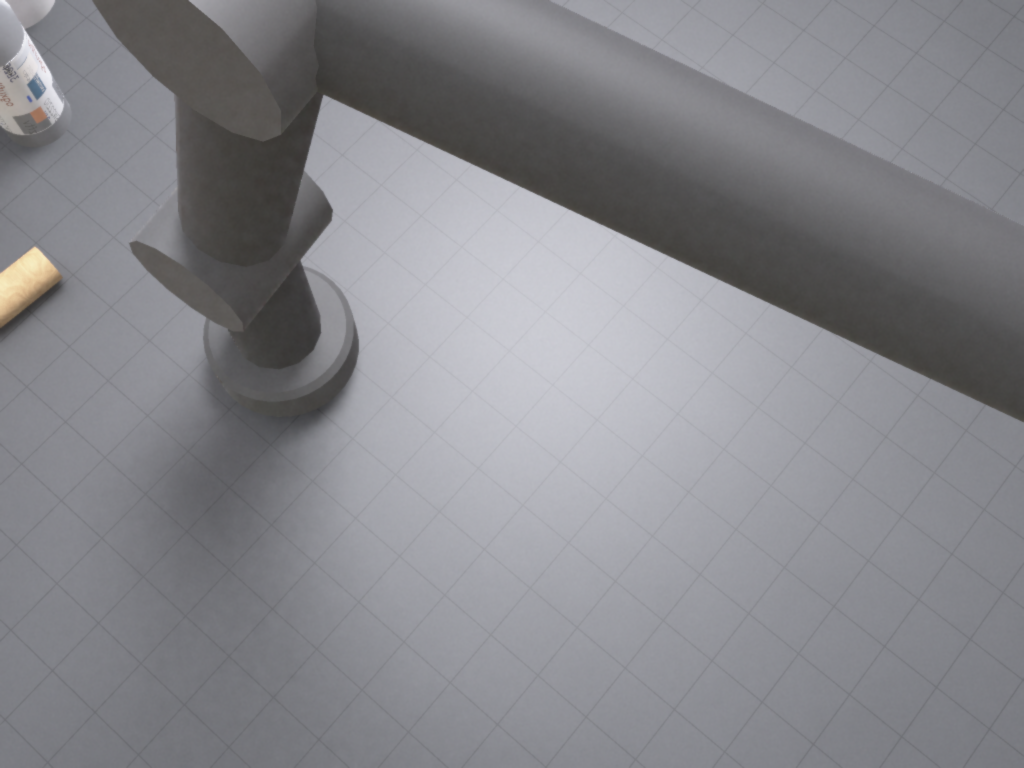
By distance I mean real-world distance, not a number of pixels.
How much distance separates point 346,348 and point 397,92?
376 millimetres

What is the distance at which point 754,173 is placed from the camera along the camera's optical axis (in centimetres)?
32.5

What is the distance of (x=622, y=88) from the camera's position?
1.064 feet

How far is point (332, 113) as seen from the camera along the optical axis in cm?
79.1

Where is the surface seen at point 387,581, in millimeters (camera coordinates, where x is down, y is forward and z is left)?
(113, 681, 71)

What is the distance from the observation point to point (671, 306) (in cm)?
74.2

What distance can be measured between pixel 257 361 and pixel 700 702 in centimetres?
31.3

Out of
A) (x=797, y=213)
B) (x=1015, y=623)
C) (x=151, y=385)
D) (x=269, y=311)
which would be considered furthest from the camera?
(x=151, y=385)

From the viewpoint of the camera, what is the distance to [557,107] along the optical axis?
324mm

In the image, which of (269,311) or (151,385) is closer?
(269,311)

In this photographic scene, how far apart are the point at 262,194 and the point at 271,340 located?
0.198m

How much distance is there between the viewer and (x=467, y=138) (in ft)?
1.101

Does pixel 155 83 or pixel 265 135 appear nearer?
pixel 265 135

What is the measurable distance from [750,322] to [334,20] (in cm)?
46.4

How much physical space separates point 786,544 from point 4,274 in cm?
49.3

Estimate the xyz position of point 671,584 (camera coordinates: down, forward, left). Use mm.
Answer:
(114, 681, -91)

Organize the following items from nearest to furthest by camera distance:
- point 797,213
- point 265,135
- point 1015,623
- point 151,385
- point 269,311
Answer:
1. point 797,213
2. point 265,135
3. point 269,311
4. point 1015,623
5. point 151,385

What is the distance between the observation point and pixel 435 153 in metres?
0.780

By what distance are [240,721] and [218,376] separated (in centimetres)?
19.4

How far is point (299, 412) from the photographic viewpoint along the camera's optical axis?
2.325ft

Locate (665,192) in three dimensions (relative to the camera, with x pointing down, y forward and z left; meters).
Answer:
(-0.053, 0.329, -0.042)

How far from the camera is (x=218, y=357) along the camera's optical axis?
2.268ft

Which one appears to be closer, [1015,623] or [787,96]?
[1015,623]
